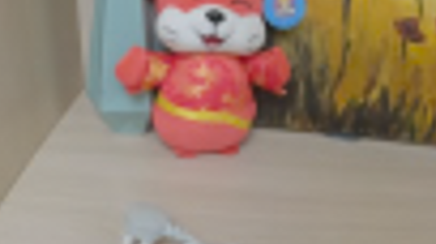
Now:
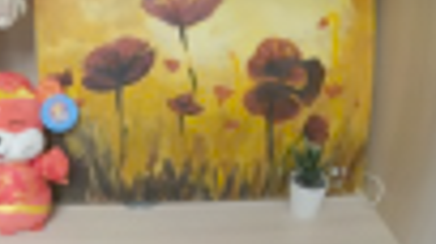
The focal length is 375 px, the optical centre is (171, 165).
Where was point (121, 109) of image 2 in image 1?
[348, 19]
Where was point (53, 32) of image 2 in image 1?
out of view
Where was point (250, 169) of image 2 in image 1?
out of view
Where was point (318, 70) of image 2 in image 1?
out of view
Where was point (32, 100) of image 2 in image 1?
out of view
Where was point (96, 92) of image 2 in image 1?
out of view
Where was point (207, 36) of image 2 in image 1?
out of view
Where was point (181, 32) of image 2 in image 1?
out of view
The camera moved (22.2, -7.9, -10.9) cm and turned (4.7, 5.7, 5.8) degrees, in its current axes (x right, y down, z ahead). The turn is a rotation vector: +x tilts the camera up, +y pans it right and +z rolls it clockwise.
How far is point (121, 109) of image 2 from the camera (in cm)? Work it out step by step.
Same point in image 1: (348, 19)
Lens distortion: too large to triangulate
Depth by eye: about 52.4 cm
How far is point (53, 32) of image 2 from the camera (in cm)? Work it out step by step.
Same point in image 1: out of view, so can't triangulate
Depth by eye: about 48.8 cm
